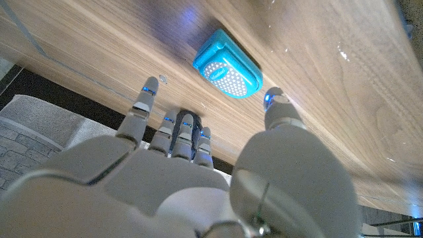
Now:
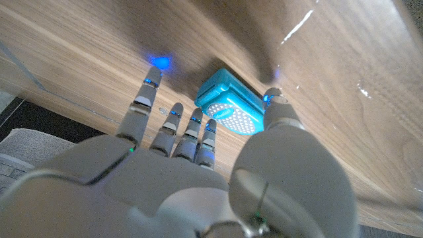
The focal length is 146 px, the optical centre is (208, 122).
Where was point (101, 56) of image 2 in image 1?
[104, 16]
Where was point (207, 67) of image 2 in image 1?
[205, 27]
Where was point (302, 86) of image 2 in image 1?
[290, 49]
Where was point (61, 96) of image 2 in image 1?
[62, 63]
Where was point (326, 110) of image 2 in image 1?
[311, 75]
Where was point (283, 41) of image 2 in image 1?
[274, 0]
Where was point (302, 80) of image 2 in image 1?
[290, 42]
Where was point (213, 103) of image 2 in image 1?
[209, 62]
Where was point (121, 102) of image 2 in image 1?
[122, 69]
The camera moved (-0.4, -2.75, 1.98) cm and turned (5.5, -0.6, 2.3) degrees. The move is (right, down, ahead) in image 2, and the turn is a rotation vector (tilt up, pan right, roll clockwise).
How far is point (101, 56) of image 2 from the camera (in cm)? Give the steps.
In image 1: (104, 16)
Lens distortion: small, but non-square pixels can throw off triangulation
Estimated depth ≈ 18.8 cm
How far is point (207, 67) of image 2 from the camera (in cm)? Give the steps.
In image 1: (205, 27)
Lens distortion: small, but non-square pixels can throw off triangulation
Estimated depth ≈ 15.1 cm
